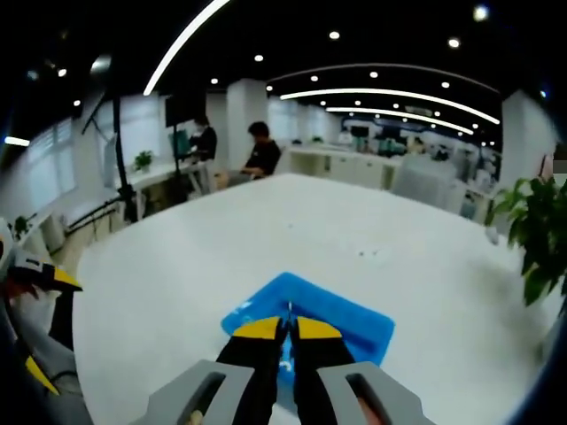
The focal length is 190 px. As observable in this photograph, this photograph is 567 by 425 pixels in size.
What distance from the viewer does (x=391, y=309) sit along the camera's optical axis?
24.7cm

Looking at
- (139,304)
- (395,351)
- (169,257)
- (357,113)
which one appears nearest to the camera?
(395,351)

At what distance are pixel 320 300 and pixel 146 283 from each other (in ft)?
1.087

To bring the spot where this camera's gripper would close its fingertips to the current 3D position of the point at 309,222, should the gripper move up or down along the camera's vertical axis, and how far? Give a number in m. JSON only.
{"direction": "up", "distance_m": 0.069}

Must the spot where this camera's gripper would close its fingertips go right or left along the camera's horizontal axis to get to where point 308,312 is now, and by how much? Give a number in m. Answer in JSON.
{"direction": "right", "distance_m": 0.028}

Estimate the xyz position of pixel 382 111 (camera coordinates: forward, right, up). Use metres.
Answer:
(3.894, 2.586, 3.075)

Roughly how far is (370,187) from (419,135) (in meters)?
3.170

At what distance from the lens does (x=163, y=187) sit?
2.083m

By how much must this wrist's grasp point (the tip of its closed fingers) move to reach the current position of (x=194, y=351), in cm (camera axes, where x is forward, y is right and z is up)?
(6.2, -12.6, -10.6)

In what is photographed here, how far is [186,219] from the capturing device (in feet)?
1.837

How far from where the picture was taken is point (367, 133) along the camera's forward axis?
3981mm

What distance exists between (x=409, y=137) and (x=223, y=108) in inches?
181.34

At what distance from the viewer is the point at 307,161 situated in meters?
3.424

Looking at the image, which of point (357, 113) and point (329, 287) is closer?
point (329, 287)

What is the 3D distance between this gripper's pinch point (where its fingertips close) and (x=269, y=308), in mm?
139

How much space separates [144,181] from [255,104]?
8.628ft

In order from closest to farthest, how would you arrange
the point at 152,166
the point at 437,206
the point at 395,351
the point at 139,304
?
the point at 395,351, the point at 139,304, the point at 437,206, the point at 152,166

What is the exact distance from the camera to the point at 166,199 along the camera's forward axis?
213.0cm

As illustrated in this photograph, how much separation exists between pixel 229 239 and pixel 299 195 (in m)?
0.383

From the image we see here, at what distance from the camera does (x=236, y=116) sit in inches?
125.76

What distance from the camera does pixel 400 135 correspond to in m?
3.707

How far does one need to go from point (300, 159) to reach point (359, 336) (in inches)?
134.31

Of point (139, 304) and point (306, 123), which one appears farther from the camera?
point (306, 123)

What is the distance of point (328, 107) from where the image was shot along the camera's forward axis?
4.770 m

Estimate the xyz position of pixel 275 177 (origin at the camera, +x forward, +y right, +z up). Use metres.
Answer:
(1.025, -0.062, 0.266)

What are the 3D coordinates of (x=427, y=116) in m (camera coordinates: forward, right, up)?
(3.012, 3.432, 2.647)
